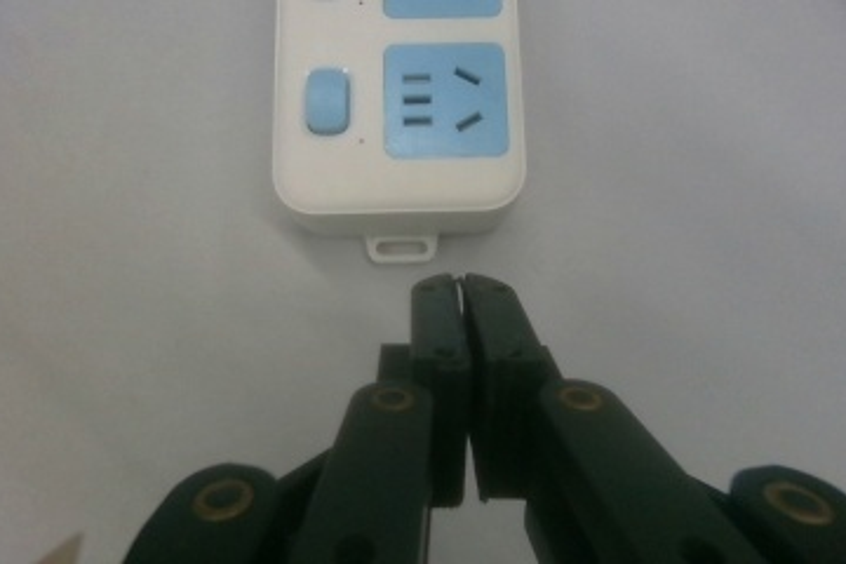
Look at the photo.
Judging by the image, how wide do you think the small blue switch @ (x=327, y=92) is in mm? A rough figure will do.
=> 12
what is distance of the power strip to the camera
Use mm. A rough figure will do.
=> 142
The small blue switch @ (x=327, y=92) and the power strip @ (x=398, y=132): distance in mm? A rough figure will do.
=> 23
